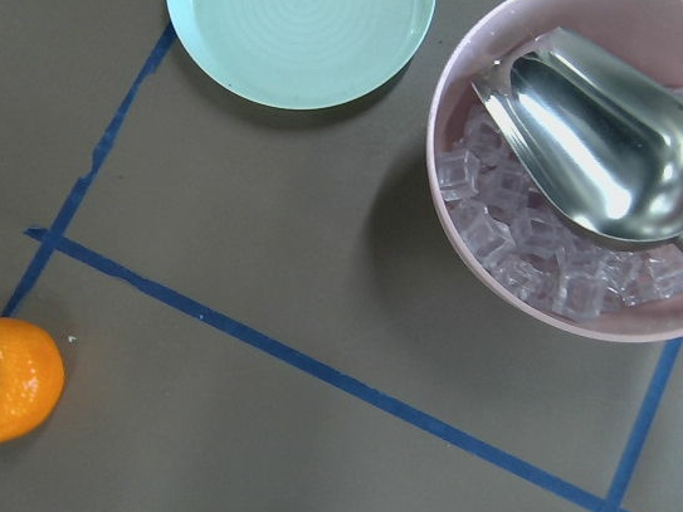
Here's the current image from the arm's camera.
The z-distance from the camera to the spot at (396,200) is 40 centimetres.
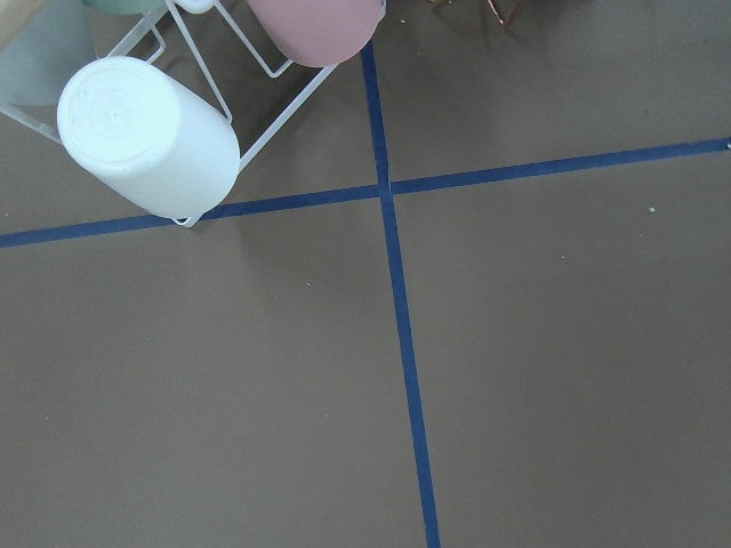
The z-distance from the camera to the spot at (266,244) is 40 centimetres.
